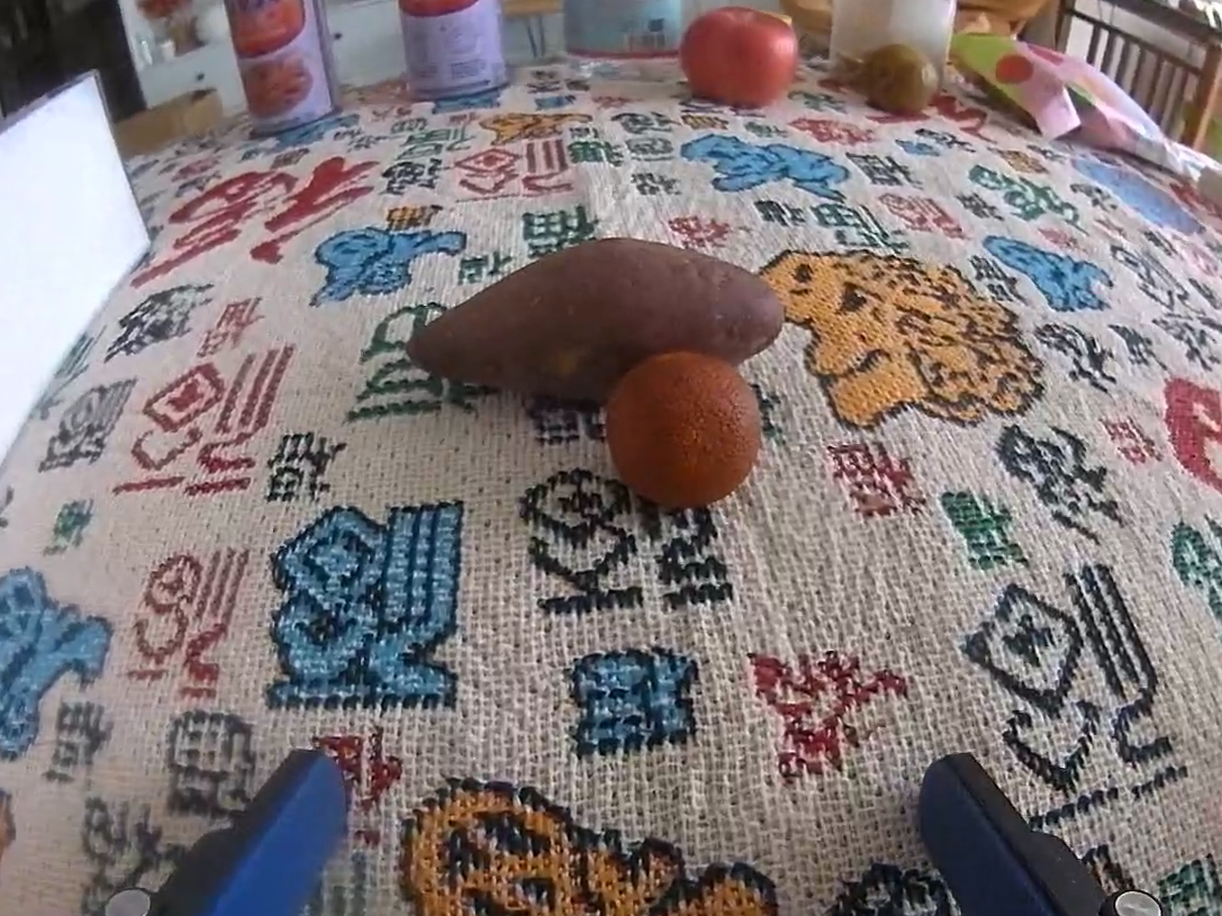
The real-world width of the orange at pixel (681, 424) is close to 3.1 centimeters.
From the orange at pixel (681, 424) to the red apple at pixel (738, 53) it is 30.0 centimeters.
